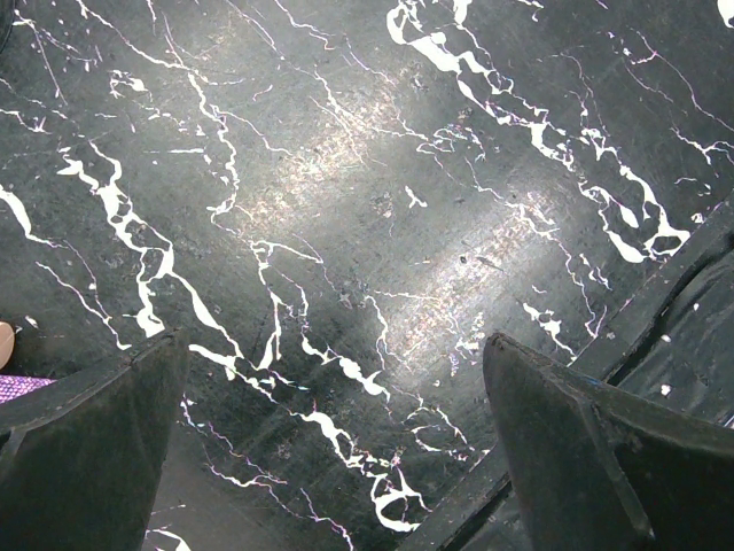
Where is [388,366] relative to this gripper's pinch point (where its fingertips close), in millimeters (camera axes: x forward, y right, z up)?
(130, 22, -32)

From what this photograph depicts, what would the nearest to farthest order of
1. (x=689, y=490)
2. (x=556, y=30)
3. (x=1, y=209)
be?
(x=689, y=490) → (x=1, y=209) → (x=556, y=30)

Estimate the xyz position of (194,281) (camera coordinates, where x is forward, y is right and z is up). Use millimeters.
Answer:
(266, -94, -3)

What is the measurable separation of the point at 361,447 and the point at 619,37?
0.920 ft

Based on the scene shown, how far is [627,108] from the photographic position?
0.974 ft

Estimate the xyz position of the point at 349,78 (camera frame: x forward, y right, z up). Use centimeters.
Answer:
(27.7, -1.0, 11.0)

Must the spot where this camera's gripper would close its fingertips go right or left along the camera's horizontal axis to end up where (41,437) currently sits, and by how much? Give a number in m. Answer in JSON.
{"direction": "left", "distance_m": 0.041}

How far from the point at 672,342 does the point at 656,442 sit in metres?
0.270

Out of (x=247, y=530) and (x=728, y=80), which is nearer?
(x=247, y=530)

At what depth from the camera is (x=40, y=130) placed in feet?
0.843

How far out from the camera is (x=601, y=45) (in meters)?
0.295

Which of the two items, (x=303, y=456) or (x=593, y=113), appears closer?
(x=303, y=456)

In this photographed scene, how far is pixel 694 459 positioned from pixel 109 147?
28.3 cm

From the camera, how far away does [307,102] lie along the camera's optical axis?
0.275 metres

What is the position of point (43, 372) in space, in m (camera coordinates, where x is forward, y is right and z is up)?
(0.256, -0.175, -0.052)

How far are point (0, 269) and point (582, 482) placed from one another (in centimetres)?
28.9

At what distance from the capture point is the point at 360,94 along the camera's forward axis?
0.278m

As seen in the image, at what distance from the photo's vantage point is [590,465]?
0.089 m

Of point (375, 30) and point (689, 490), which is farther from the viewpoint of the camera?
point (375, 30)

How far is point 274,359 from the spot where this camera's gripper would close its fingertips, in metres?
0.132

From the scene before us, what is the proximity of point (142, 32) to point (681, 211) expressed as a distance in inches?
12.78

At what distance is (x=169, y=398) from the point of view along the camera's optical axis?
0.132m

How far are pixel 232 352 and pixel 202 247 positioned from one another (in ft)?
0.197

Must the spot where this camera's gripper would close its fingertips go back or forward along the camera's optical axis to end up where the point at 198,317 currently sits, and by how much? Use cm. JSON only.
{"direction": "forward", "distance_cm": 11.7}

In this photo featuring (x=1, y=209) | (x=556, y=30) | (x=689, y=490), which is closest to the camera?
(x=689, y=490)

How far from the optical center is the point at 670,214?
11.79 inches

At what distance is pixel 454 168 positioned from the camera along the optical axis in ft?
0.932
